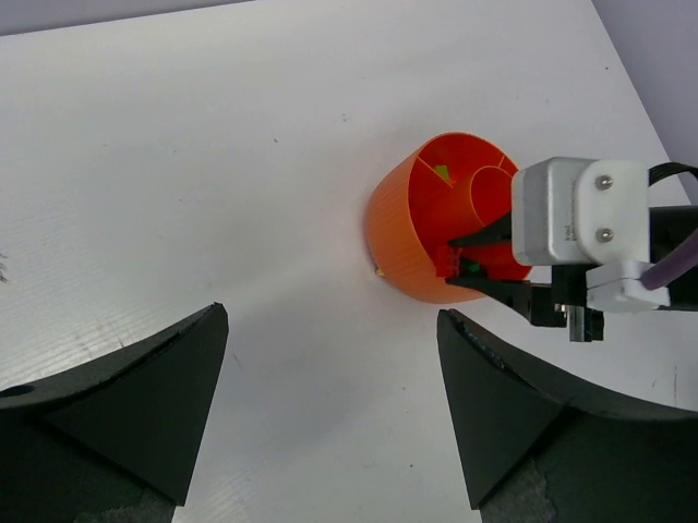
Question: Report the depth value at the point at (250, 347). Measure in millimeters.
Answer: About 366 mm from the camera.

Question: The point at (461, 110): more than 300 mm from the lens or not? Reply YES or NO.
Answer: YES

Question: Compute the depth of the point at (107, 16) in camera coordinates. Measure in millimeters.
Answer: Estimated at 367 mm.

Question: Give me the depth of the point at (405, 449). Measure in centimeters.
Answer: It's roughly 40.4 cm from the lens.

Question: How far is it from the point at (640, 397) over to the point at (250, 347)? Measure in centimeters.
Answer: Around 50.7 cm, point to point.

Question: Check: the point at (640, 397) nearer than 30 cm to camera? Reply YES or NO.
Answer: NO

